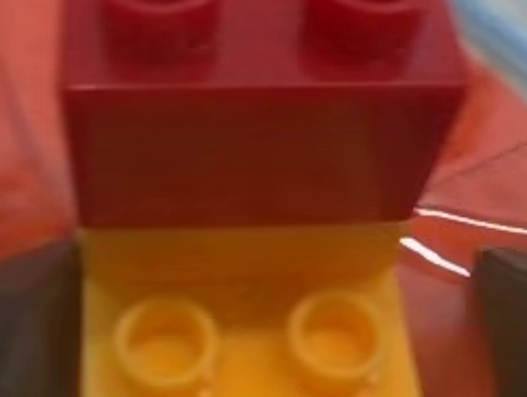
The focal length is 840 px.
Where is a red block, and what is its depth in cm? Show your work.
Location: (264, 60)
Opposite edges: (66, 22), (452, 22)
Span in pixels = 452 − 66 = 386 px
Actual span ≈ 3.5 cm
Distance from the camera = focal length × actual span ÷ span in pixels = 840 × 3.5 ÷ 386 = 7.6 cm
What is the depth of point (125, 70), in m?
0.07
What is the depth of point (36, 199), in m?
0.11
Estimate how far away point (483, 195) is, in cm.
11.2
